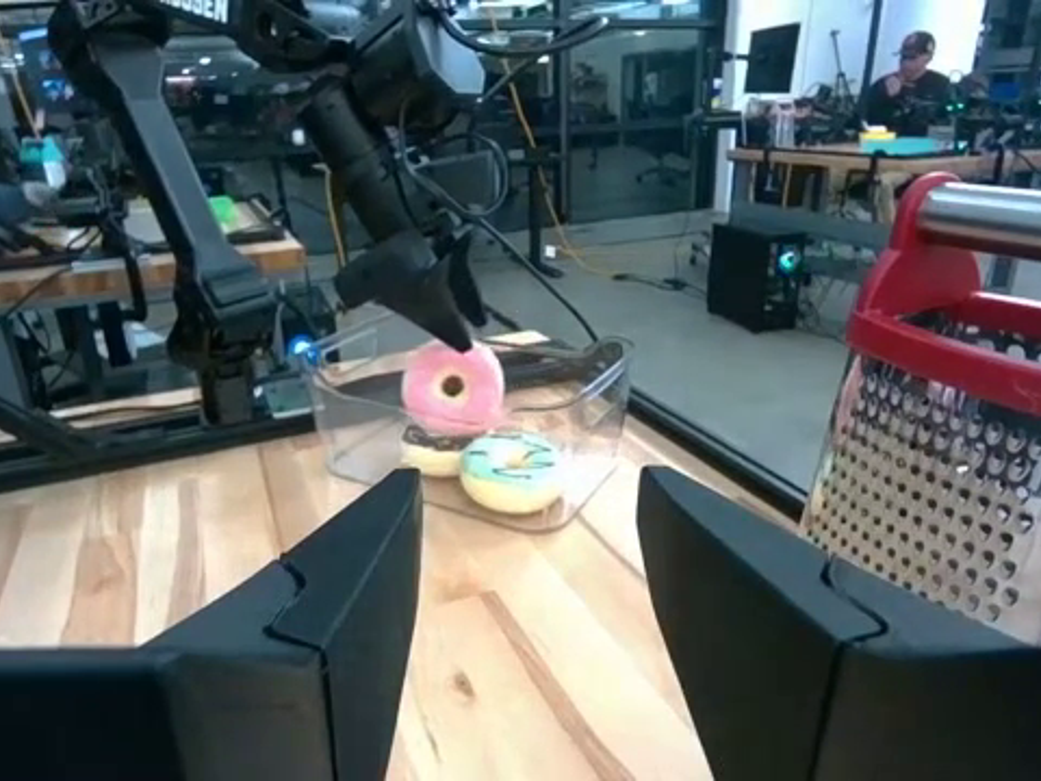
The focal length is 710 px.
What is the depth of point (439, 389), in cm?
54.2
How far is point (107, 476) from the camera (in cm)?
63.4
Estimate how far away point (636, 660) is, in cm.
39.9
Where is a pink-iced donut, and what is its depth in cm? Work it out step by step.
Pixel: (454, 380)
Endpoints: (402, 389), (504, 389)
Size in pixels = 504 − 402 = 102 px
True size ≈ 7.9 cm
Depth = focal length × true size / size in pixels = 710 × 7.9 / 102 = 55.0 cm
